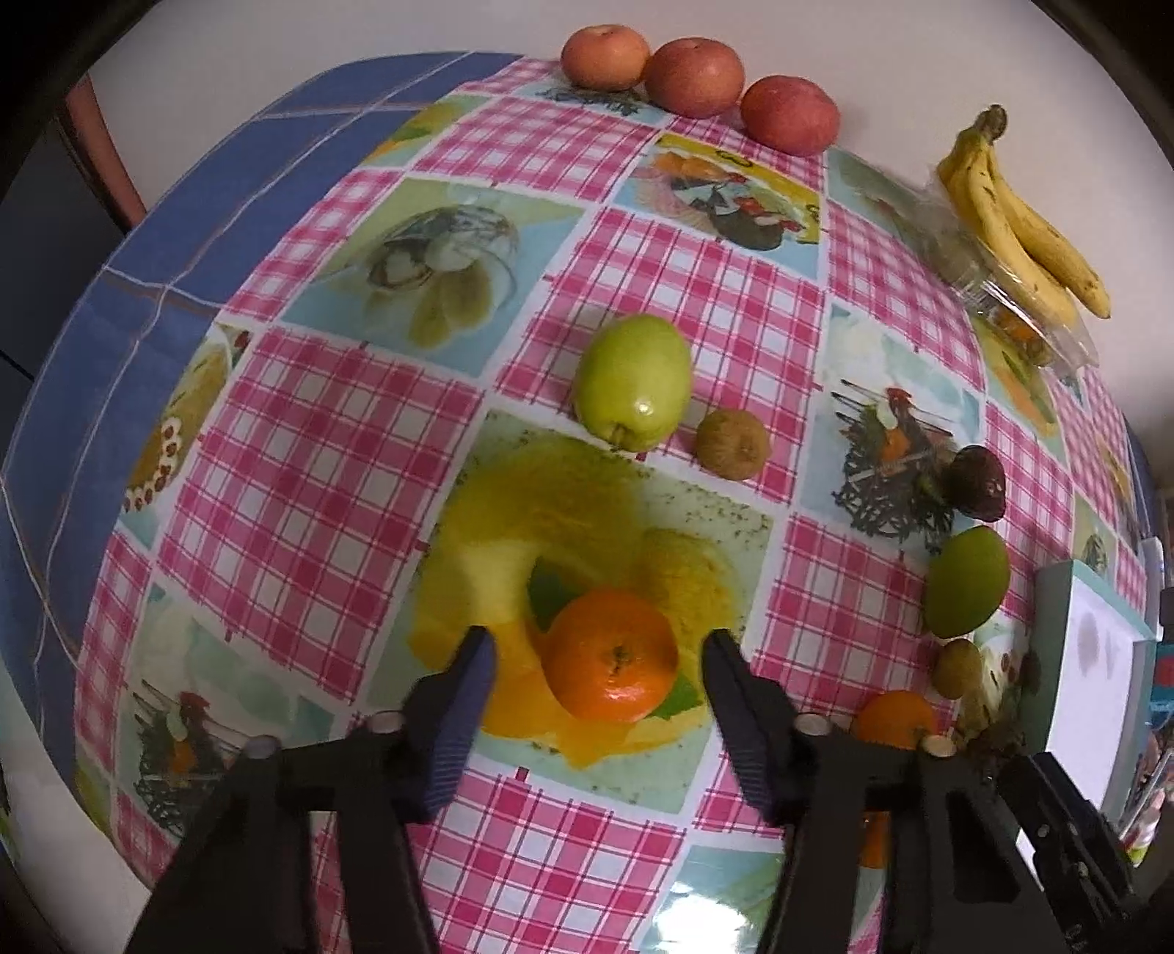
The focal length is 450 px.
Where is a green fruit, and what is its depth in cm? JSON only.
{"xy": [968, 581], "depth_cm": 13.2}
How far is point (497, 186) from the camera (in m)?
0.19
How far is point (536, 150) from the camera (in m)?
0.20
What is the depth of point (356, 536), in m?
0.14
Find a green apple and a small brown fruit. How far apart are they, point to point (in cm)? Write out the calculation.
Green apple: pixel (633, 379), depth ≈ 12.8 cm
Small brown fruit: pixel (731, 445), depth ≈ 14.0 cm
Gap in the image plane ≈ 3.7 cm
Depth gap = 14.0 - 12.8 = 1.2 cm
Straight-line distance = √(gap in the image plane² + depth gap²) = √(3.7² + 1.2²) = 3.9 cm
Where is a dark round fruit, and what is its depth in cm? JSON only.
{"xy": [972, 481], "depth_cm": 15.1}
